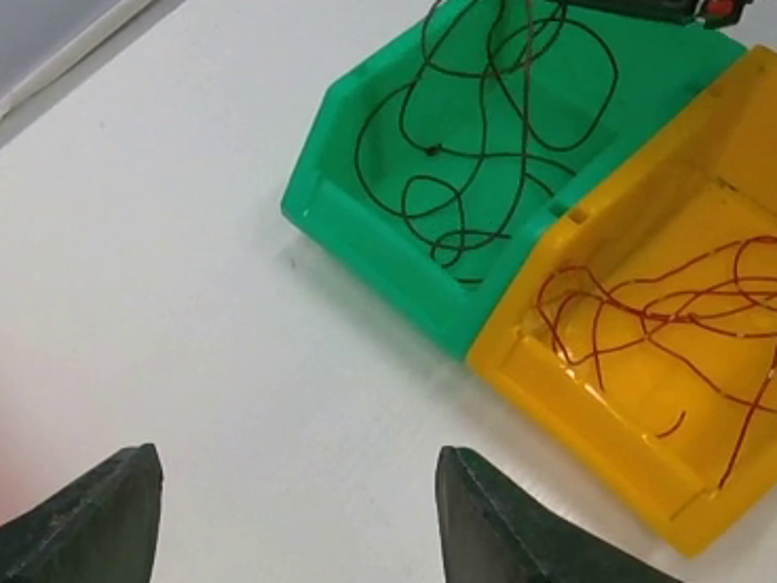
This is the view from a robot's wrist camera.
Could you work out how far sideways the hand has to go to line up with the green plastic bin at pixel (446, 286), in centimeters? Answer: right: 5.7 centimetres
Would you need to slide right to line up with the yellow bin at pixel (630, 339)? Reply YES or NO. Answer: YES
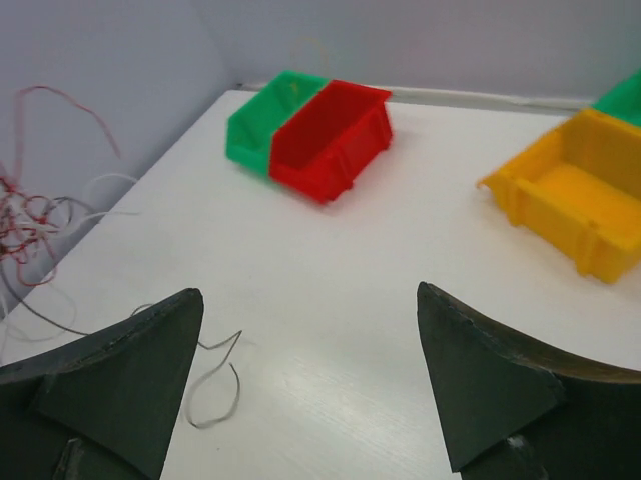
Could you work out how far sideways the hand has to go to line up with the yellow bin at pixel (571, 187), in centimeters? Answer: right: 29.0 centimetres
